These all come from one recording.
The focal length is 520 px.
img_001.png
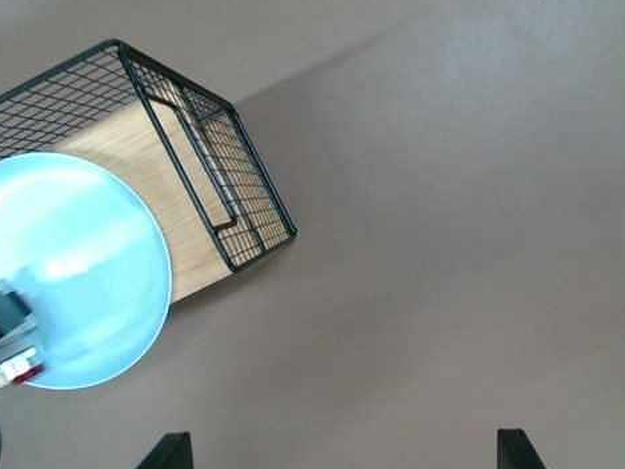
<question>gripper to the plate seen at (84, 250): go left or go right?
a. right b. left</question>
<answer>b. left</answer>
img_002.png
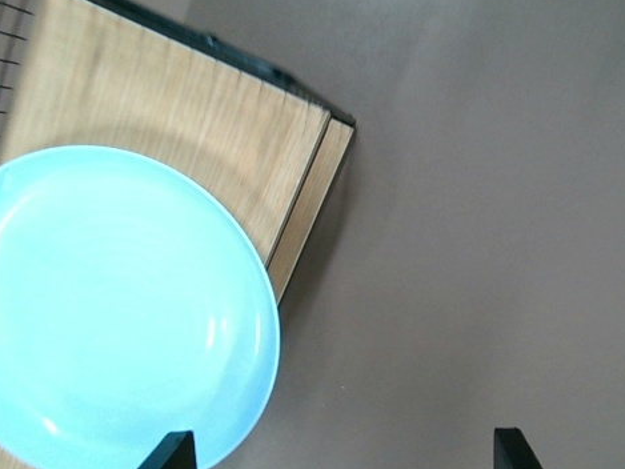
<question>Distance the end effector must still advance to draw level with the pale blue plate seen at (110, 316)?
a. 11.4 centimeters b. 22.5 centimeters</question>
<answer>a. 11.4 centimeters</answer>
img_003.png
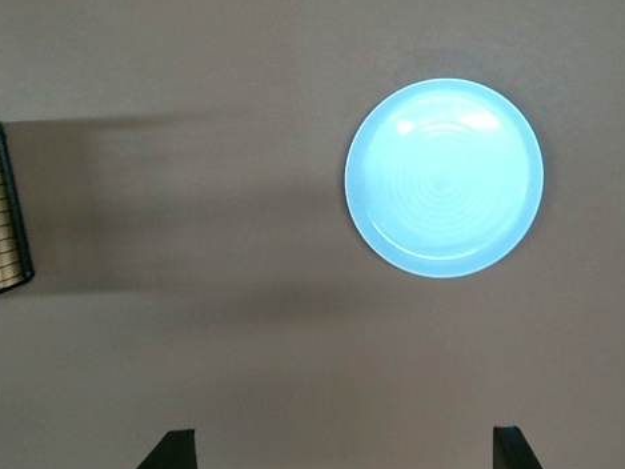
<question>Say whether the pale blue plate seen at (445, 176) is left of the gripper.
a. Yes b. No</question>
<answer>b. No</answer>
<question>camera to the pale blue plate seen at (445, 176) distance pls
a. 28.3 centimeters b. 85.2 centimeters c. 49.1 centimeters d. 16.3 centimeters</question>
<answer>c. 49.1 centimeters</answer>
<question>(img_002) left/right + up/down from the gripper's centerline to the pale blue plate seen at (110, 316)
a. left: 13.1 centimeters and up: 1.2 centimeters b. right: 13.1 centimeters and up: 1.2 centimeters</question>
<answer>a. left: 13.1 centimeters and up: 1.2 centimeters</answer>
